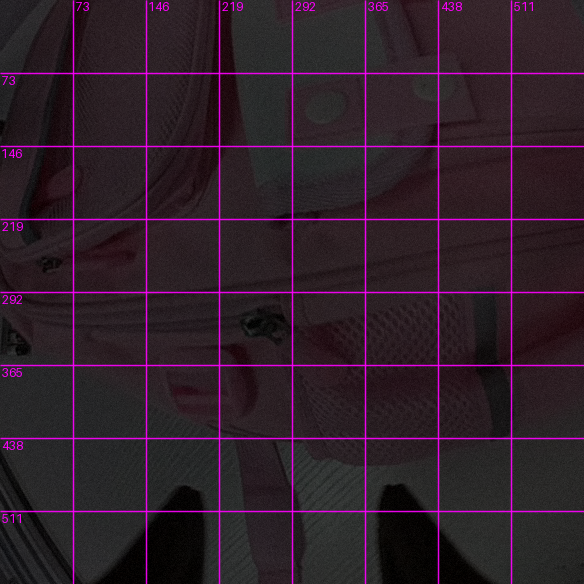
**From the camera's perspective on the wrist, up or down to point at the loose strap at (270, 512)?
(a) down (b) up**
a

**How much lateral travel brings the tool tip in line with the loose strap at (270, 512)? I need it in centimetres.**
1.7 centimeters to the left.

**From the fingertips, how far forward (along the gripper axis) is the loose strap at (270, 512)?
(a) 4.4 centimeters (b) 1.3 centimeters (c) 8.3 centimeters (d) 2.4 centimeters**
c

